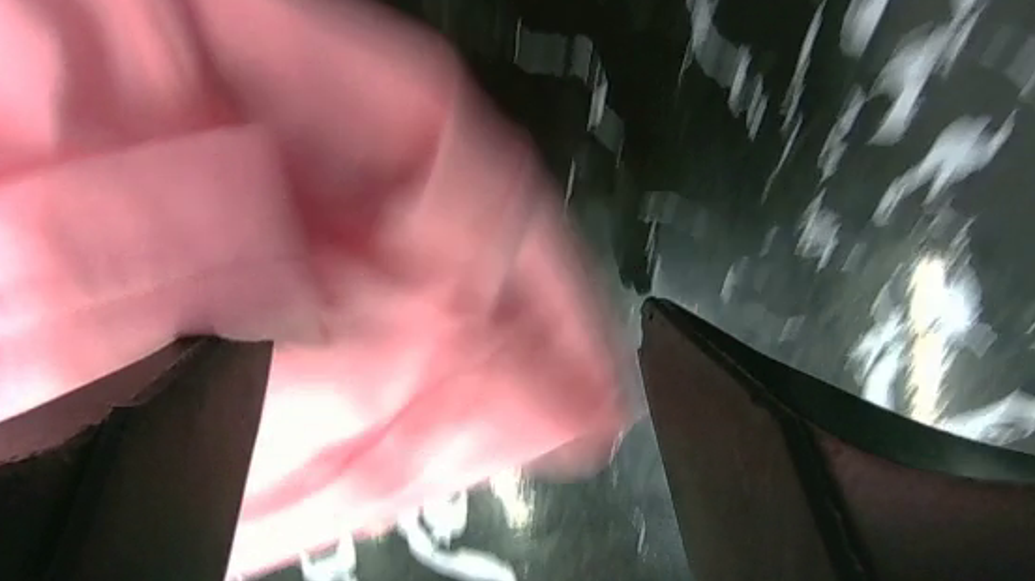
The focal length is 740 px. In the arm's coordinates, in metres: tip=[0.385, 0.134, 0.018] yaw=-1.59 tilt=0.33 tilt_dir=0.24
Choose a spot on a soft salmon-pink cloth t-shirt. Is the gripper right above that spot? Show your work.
Soft salmon-pink cloth t-shirt: at (135, 137)
Where the gripper would land: (452, 317)
Error right in the image: about -0.052 m
Error up in the image: about 0.043 m
Image right, in the arm's axes = (cos(yaw), sin(yaw)) = (cos(-1.59), sin(-1.59)) = (-0.019, -1.000)
Image up, in the arm's axes = (-sin(yaw), cos(yaw)) = (1.000, -0.019)
Move = error right * image right + error up * image up = -0.052 * (-0.019, -1.000) + 0.043 * (1.000, -0.019) = (0.044, 0.051) m
Target = tip + move = (0.385, 0.134) + (0.044, 0.051) = (0.429, 0.185) m
Distance to move = sqrt(0.044^2 + 0.051^2) = 0.067 m
Lined up (within 0.02 m)? 0.067 >= 0.02, so no
